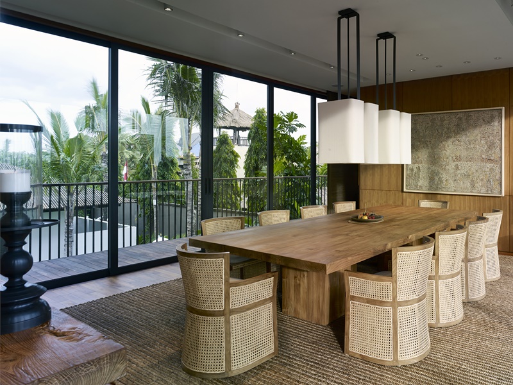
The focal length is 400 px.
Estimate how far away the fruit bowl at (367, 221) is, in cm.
398.8
